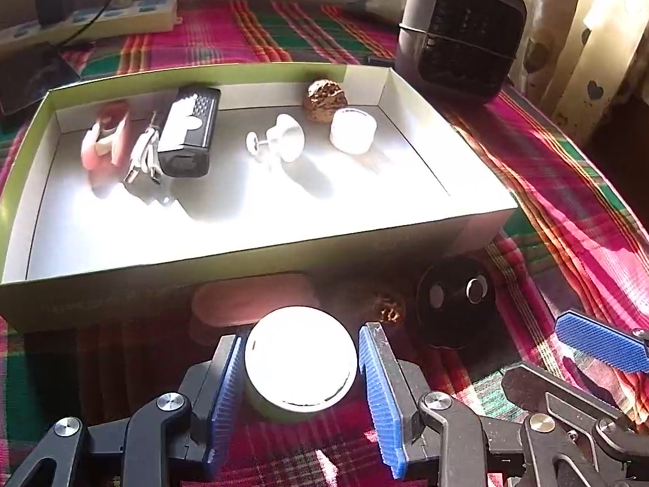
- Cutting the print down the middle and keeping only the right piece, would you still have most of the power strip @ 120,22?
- No
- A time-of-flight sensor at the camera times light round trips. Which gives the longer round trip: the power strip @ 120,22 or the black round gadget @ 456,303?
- The power strip
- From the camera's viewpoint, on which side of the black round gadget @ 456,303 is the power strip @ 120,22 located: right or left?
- Left
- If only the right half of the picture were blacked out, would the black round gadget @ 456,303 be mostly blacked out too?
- Yes
